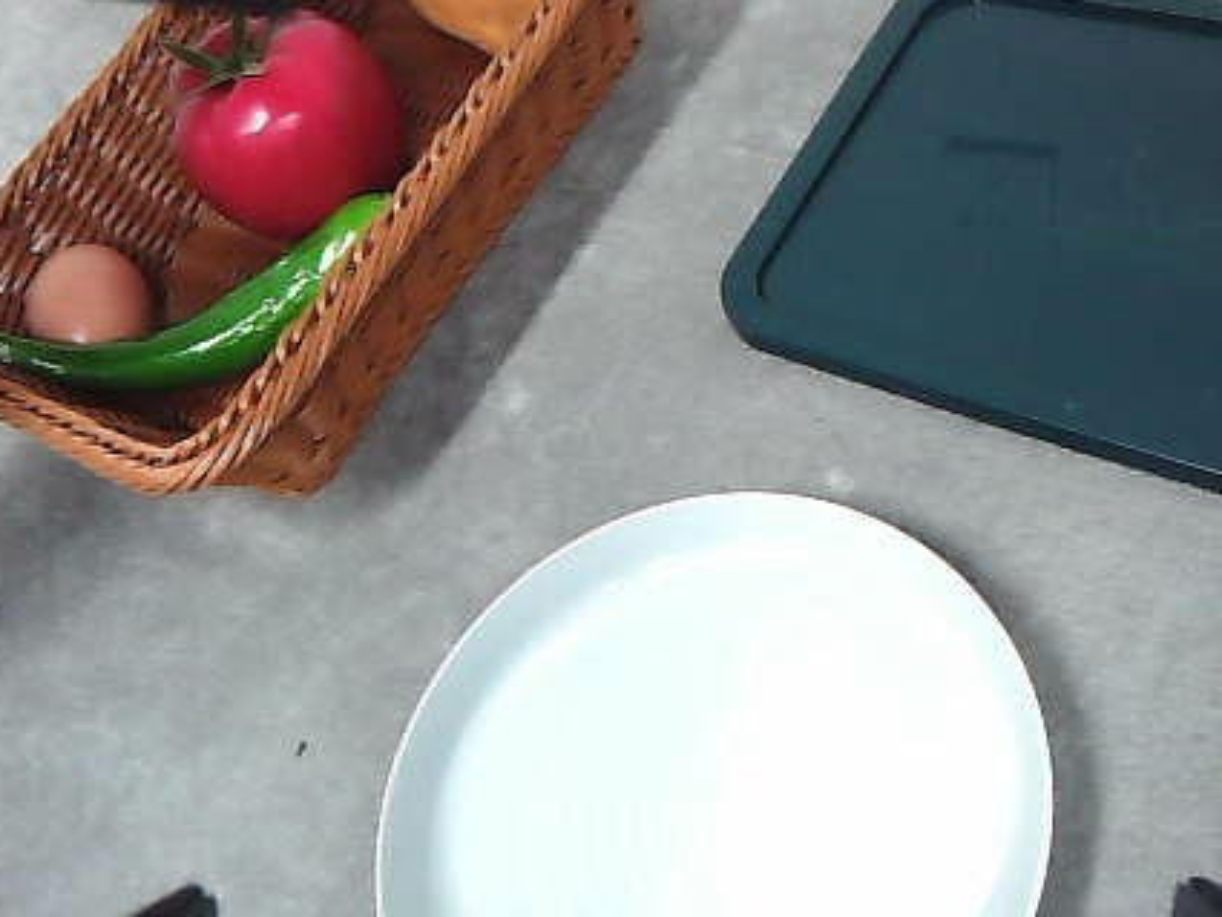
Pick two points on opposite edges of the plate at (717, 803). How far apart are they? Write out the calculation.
True size: about 18.3 cm
Edge pixels: (380, 839), (1048, 839)
Size in pixels = 1048 - 380 = 668 px
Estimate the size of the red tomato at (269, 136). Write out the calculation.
True size: about 7.9 cm
Edge pixels: (188, 172), (388, 84)
Size in pixels = sqrt((388 - 188)^2 + (172 - 84)^2) = 219 px
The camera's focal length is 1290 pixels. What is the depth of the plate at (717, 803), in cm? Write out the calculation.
Distance = focal length * true size / size in pixels = 1290 * 18.3 / 668 = 35.3 cm
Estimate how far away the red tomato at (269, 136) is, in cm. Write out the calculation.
Distance = focal length * true size / size in pixels = 1290 * 7.9 / 219 = 46.5 cm
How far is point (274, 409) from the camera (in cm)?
39.9
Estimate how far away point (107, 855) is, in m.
0.42
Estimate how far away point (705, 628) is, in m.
0.38
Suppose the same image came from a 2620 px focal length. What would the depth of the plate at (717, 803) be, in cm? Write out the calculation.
Distance = focal length * true size / size in pixels = 2620 * 18.3 / 668 = 71.8 cm
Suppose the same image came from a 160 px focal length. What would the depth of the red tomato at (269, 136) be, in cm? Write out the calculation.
Distance = focal length * true size / size in pixels = 160 * 7.9 / 219 = 5.8 cm
